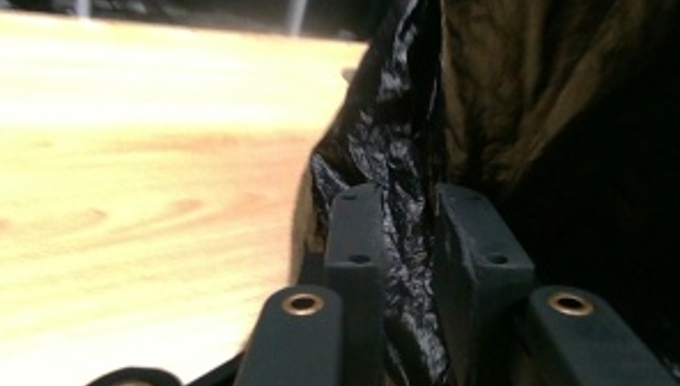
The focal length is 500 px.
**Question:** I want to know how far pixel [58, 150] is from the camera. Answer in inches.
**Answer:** 11.3 in

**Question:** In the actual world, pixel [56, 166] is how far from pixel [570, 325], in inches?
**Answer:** 11.2 in

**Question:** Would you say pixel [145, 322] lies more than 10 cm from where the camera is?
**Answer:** yep

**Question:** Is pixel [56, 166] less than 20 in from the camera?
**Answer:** yep

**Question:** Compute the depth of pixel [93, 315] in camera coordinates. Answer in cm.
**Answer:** 21.5 cm

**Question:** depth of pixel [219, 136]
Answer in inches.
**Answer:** 13.5 in

